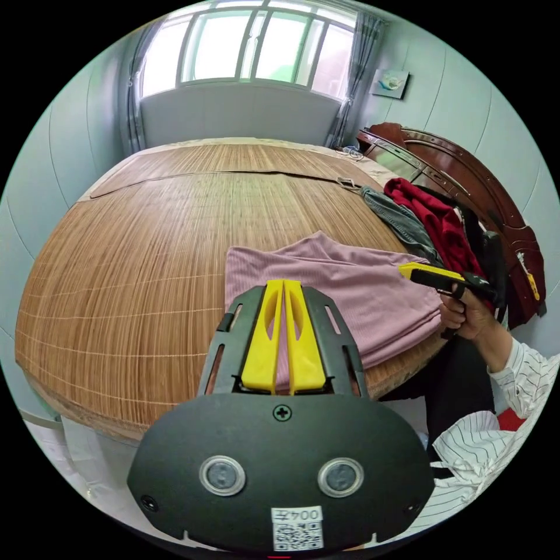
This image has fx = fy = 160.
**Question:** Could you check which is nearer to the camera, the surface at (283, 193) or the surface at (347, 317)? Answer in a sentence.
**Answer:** That's the surface at (347, 317).

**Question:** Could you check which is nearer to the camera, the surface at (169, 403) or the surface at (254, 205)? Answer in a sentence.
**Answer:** That's the surface at (169, 403).

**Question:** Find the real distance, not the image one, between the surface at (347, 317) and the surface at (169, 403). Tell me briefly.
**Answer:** Just about 0.326 m.

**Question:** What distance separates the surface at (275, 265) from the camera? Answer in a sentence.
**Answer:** It's about 0.298 m away.

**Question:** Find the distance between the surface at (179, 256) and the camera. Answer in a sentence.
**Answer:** It's 0.317 m away.

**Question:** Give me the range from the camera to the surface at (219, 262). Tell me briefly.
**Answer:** 0.328 m from the camera.

